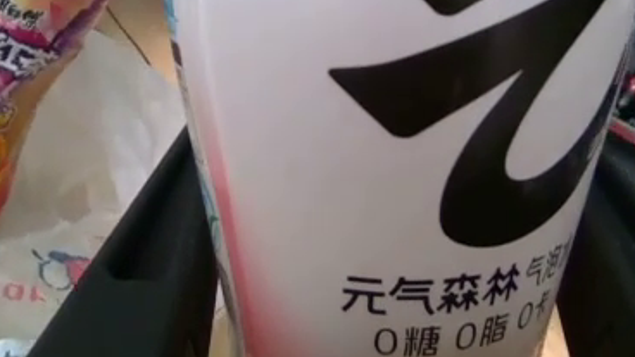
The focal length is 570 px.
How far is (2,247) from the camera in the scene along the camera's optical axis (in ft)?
1.155

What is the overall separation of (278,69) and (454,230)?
0.098ft

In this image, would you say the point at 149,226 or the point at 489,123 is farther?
the point at 149,226

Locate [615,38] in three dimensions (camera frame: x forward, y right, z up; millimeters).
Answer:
(65, 36, 17)

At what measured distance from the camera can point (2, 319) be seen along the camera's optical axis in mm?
308

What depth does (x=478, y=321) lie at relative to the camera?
8.0 cm

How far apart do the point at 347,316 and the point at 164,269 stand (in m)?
0.028

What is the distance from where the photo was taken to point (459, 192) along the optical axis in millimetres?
68

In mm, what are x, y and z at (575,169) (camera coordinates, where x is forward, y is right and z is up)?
(73, 34, 1)

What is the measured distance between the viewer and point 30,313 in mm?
322

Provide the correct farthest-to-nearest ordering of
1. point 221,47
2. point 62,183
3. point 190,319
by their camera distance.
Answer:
point 62,183 → point 190,319 → point 221,47

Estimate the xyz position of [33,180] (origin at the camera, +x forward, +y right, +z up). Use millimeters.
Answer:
(398, -196, 0)

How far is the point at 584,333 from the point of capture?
0.091 meters

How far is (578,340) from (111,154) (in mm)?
370

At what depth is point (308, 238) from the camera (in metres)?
0.072

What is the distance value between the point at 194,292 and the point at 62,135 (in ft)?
1.149

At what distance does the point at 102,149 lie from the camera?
40.6cm

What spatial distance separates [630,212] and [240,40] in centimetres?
7.0

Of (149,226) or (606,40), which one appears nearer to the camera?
(606,40)

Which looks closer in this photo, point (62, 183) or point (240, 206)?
point (240, 206)

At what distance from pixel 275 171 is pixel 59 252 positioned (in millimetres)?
350

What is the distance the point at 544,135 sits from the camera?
0.067 m

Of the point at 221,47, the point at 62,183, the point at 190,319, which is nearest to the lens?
the point at 221,47
